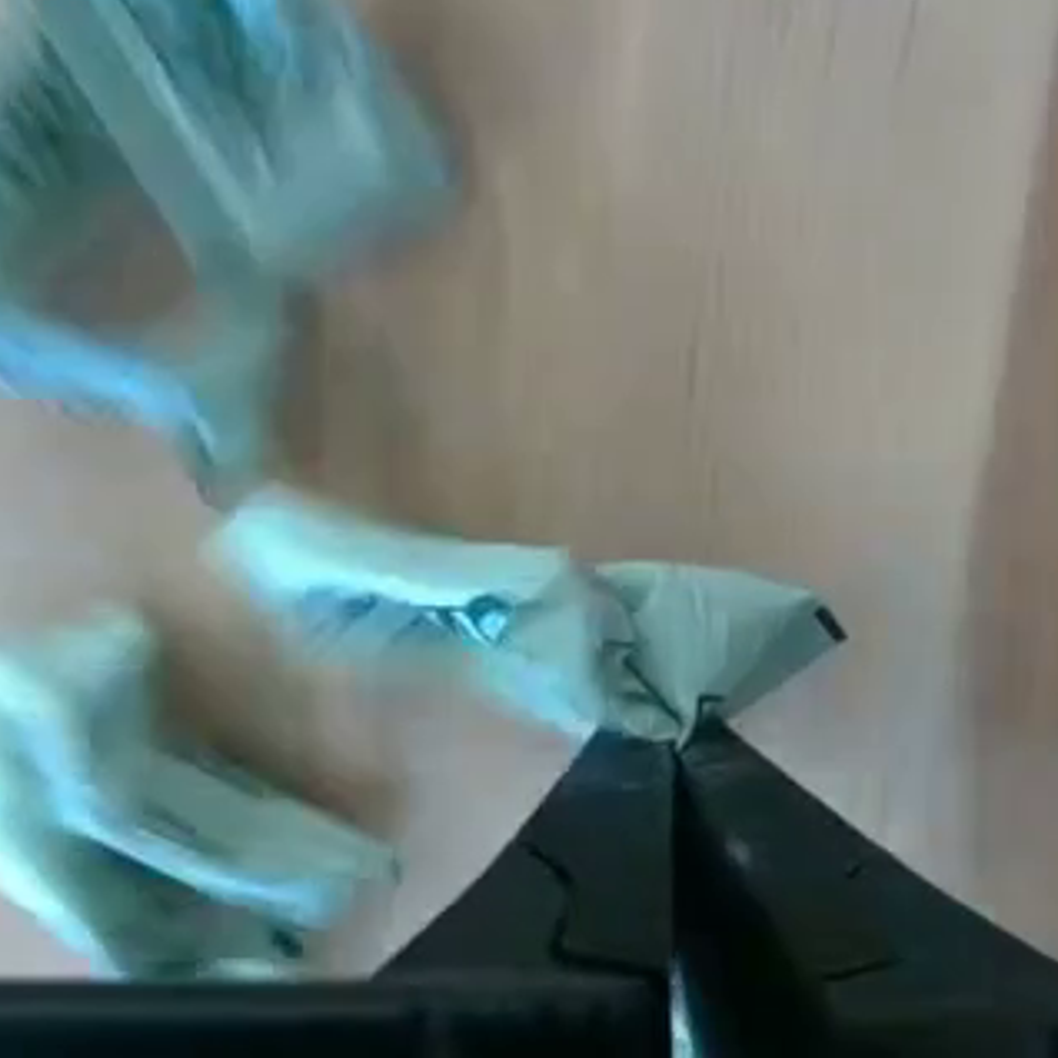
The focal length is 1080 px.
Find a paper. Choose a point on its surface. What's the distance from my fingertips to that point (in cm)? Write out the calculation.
Where the fingertips would meet: at (676, 771), depth ~ 11.0 cm
Paper: at (640, 650), depth ~ 12.1 cm
Ahead = object depth - fingertip depth = 12.1 - 11.0 = 1.1 cm
Right of the fingertips ~ -0.3 cm
Down from the fingertips ~ -1.2 cm
Straight-line distance = sqrt(ahead**2 + right**2 + down**2) = sqrt(1.1**2 + (-0.3)**2 + (-1.2)**2) = 1.7 cm
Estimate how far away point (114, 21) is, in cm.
10.6
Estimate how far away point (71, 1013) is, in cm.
3.5
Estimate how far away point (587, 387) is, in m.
0.126
